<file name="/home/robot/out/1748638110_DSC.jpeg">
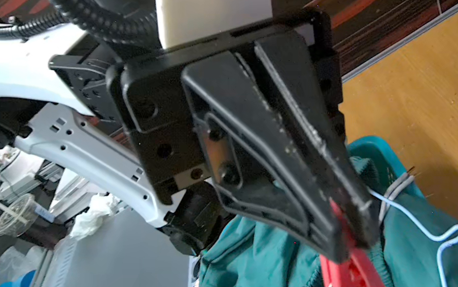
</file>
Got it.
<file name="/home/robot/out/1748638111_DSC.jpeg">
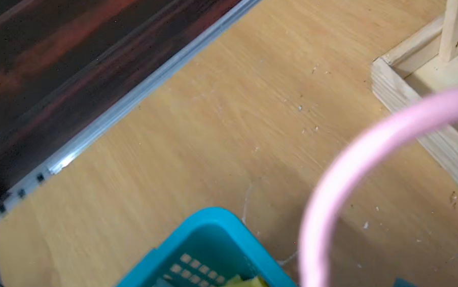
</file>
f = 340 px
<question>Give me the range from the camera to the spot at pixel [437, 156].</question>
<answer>roughly 0.329 metres</answer>
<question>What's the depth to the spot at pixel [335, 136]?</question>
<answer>roughly 0.398 metres</answer>
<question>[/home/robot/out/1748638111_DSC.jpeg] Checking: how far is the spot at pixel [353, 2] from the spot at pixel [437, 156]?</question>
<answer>roughly 0.267 metres</answer>
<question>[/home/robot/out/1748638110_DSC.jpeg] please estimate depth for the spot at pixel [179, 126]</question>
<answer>roughly 0.147 metres</answer>
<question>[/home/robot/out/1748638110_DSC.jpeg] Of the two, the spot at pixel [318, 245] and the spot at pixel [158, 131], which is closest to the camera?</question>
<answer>the spot at pixel [318, 245]</answer>
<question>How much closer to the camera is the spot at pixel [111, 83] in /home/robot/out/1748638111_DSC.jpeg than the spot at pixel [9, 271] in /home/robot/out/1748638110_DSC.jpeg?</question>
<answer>0.913 metres</answer>
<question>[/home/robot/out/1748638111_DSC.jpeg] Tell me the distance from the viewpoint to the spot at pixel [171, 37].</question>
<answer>roughly 0.617 metres</answer>
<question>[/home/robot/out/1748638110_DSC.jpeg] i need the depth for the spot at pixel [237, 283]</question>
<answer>roughly 0.377 metres</answer>
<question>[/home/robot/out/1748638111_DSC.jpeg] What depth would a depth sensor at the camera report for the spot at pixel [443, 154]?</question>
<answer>roughly 0.315 metres</answer>
